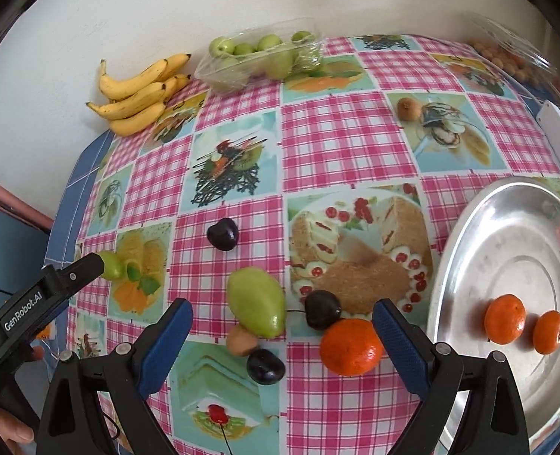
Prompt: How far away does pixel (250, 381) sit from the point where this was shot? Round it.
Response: 6 inches.

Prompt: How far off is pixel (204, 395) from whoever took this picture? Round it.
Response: 6 inches.

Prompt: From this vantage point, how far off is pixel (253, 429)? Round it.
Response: 5 inches.

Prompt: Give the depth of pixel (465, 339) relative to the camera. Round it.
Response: 4 inches.

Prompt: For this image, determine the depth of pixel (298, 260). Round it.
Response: 7 inches.

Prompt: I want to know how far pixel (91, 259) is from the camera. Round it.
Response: 5 inches.

